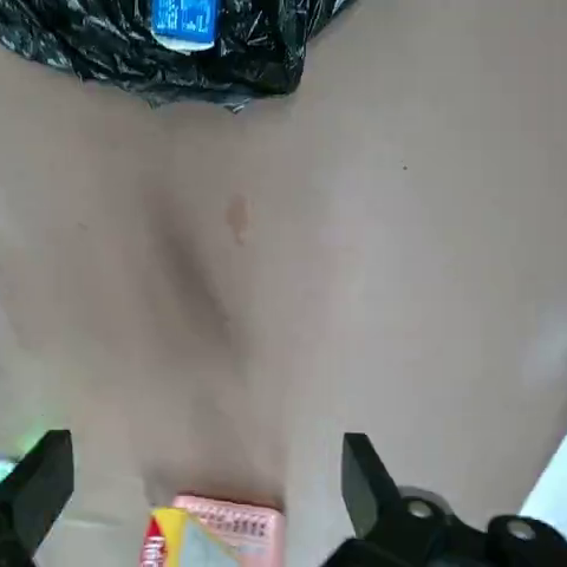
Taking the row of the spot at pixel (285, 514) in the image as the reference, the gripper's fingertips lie above it.
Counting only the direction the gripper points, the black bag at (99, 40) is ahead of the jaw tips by 313 millimetres.
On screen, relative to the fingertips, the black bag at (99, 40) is higher.
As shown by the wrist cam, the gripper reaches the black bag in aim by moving up.
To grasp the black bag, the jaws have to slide left.
